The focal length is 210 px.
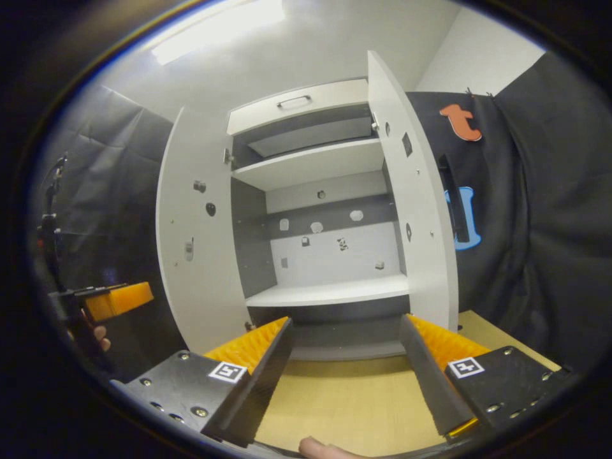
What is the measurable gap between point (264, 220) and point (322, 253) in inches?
11.21

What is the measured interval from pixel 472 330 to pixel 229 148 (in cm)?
118.4

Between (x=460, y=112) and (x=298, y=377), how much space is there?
1.50 m

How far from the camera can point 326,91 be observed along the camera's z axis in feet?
1.76

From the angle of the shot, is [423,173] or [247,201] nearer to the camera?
[423,173]

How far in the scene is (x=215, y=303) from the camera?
0.48 m

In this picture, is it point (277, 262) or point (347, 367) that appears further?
point (277, 262)

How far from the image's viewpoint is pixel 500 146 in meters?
0.56

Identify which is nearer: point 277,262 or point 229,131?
point 229,131

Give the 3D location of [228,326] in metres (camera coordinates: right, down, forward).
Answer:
(-0.233, 0.302, 0.488)

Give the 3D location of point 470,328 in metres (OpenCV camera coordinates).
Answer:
(0.634, 0.459, 0.520)

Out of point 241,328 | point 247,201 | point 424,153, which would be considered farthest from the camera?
point 247,201

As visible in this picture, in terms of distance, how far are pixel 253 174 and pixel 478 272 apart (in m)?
1.02

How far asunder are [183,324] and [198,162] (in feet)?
1.51

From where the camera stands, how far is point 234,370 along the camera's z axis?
68 mm

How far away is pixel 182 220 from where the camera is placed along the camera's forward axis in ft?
1.39

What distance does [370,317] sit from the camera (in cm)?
78.2

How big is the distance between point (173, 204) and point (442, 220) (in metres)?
0.52

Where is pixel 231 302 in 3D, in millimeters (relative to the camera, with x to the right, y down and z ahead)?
(-226, 235, 536)

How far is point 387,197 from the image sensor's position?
713 millimetres

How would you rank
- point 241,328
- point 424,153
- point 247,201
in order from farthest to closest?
point 247,201
point 241,328
point 424,153

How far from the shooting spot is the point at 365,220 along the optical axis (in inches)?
29.26

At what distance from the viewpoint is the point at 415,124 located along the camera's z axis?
223 millimetres
